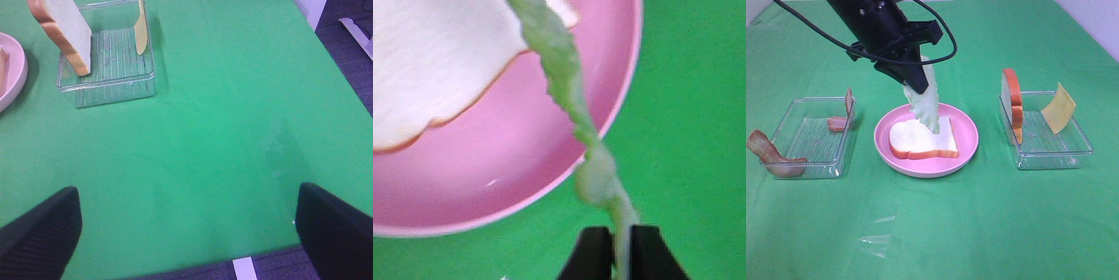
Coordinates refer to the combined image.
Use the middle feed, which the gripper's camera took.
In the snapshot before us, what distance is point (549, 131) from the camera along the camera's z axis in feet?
0.98

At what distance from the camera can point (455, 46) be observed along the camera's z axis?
261 mm

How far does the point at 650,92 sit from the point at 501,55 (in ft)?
0.35

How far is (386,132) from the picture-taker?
25.6 centimetres

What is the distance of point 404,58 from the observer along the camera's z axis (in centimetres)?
25.4

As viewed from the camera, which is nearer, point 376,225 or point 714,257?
point 376,225

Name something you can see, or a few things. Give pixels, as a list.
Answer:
- pale green lettuce leaf [555,50]

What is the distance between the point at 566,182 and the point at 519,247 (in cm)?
4.5

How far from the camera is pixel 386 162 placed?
271 millimetres

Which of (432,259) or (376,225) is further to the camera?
(432,259)

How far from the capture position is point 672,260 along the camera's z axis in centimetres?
9.9

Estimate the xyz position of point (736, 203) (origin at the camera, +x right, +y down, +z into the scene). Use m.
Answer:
(0.121, 0.044, 0.361)

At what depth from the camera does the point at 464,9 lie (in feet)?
0.86

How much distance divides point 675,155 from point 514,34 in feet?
0.44

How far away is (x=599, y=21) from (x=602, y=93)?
0.04 metres

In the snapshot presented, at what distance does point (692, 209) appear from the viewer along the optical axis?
0.35 meters

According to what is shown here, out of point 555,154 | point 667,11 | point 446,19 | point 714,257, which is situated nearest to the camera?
point 446,19

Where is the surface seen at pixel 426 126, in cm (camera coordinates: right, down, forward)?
(-6.3, -0.7, 26.5)
